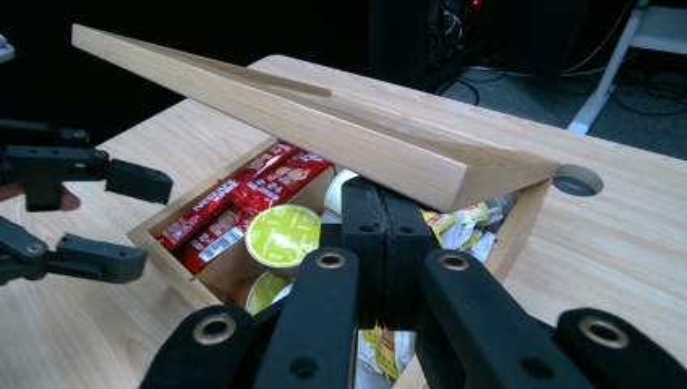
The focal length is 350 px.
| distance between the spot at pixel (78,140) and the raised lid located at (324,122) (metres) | 0.206 |
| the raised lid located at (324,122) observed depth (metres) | 0.101 |
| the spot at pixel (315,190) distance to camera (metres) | 0.289 |
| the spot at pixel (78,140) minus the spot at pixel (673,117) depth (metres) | -1.205 |
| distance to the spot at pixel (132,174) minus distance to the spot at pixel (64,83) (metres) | -0.559 |
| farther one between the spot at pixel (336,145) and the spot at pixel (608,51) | spot at pixel (608,51) |
